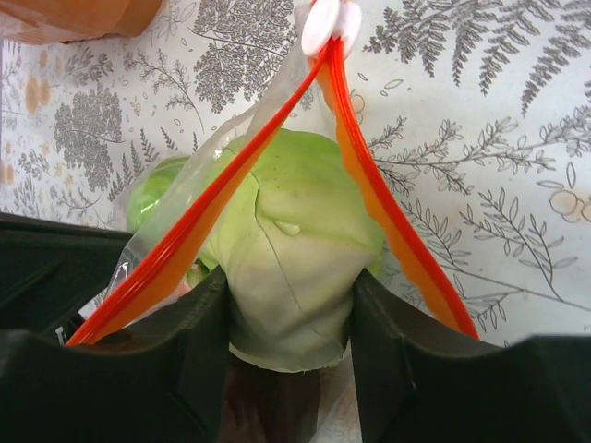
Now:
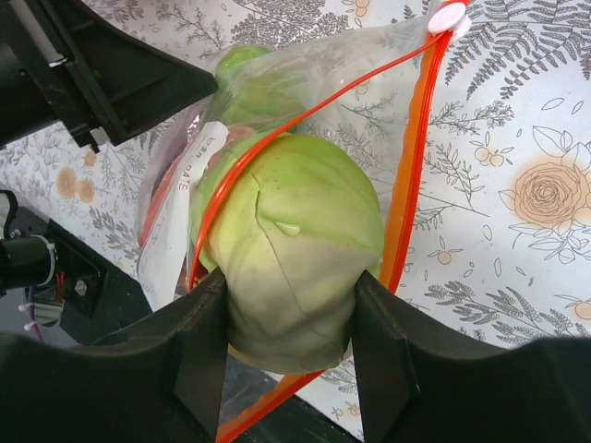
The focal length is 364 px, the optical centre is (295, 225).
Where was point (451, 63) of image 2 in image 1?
[486, 57]
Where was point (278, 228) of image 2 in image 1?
moved
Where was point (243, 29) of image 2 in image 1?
[206, 65]
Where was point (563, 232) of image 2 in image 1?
out of view
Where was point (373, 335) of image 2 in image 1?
on the gripper
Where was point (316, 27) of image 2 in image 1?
[286, 43]
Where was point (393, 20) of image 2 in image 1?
[387, 11]
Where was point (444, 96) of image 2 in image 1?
[482, 112]
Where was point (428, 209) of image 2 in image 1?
[480, 297]
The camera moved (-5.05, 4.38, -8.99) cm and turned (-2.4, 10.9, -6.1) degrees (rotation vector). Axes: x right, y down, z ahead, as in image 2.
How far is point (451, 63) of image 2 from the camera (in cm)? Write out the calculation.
Match in image 1: (486, 57)
Lens distortion: small
With the camera's turn undone = (486, 57) rotated by (2.4, -10.9, 6.1) degrees = (423, 69)
Disparity in x = 423 - 451 = -28 px
Pixels from centre = 423 - 295 = 128 px
Depth = (focal length × move right - pixels from centre × move ahead) / disparity = (364 × (-5.05) - 128 × (-8.99)) / (-28) = (-1838.2 - (-1150.72)) / (-28) = -687.48 / (-28) = 24.6 cm
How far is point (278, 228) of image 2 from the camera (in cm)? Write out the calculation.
Match in image 1: it moved, so can't triangulate
Depth ≈ 11.5 cm
